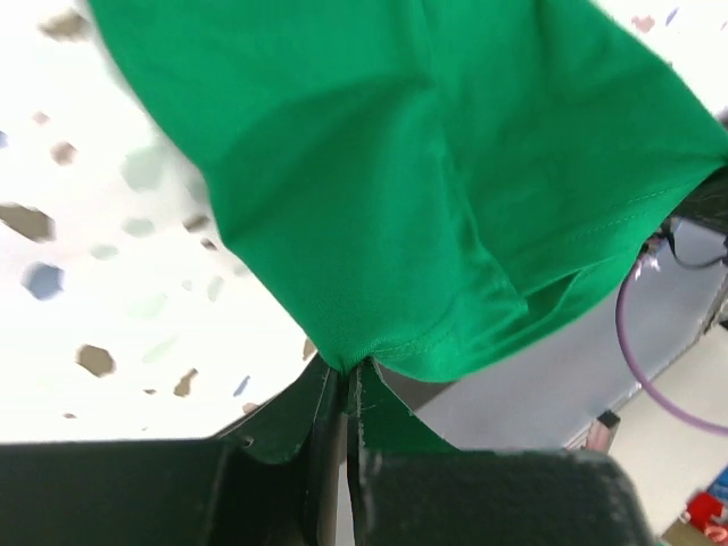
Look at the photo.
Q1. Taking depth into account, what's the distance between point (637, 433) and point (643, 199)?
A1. It's about 2392 millimetres.

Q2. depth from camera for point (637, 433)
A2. It's roughly 2118 millimetres from the lens.

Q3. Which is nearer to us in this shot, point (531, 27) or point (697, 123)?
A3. It looks like point (697, 123) is nearer.

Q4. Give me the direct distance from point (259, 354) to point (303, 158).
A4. 122 millimetres

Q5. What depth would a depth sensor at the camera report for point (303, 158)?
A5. Close to 179 millimetres.

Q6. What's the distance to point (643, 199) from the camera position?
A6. 187 millimetres from the camera.

